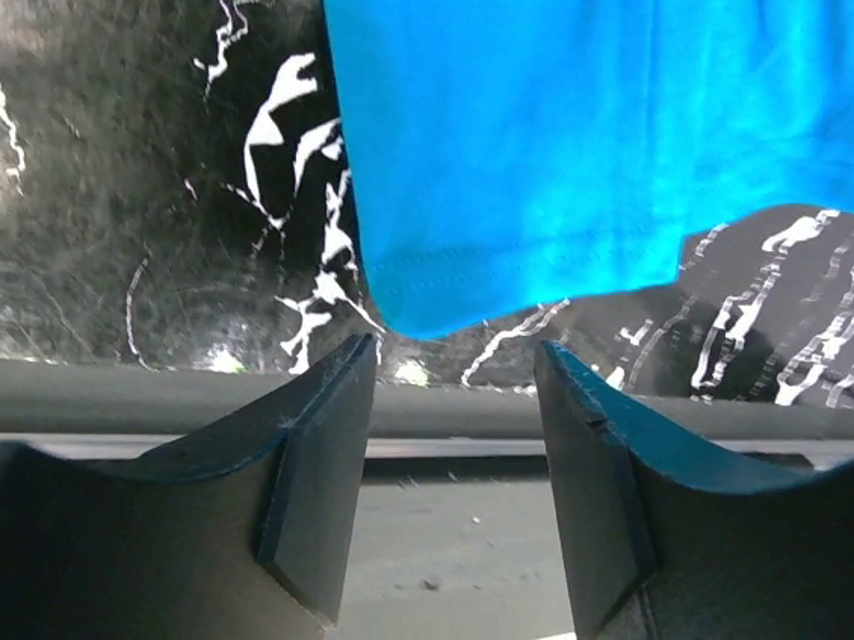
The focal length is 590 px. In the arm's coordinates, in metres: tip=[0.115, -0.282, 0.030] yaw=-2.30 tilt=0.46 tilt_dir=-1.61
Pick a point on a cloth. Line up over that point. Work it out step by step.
Cloth: pixel (575, 94)
Going straight down, the gripper lands at: (436, 326)
Gap right in the picture ~ 0.034 m
Gap up in the picture ~ 0.059 m
Picture right, in the arm's axes = (cos(yaw), sin(yaw)) = (cos(-2.30), sin(-2.30)) = (-0.666, -0.746)
Picture up, in the arm's axes = (-sin(yaw), cos(yaw)) = (0.746, -0.666)
Move = gap right * picture right + gap up * picture up = 0.034 * (-0.666, -0.746) + 0.059 * (0.746, -0.666) = (0.021, -0.065) m
Target = tip + move = (0.115, -0.282) + (0.021, -0.065) = (0.136, -0.347) m
Distance to move = sqrt(0.021**2 + (-0.065)**2) = 0.068 m
Already lined up (within 0.02 m)? 0.068 >= 0.02, so no
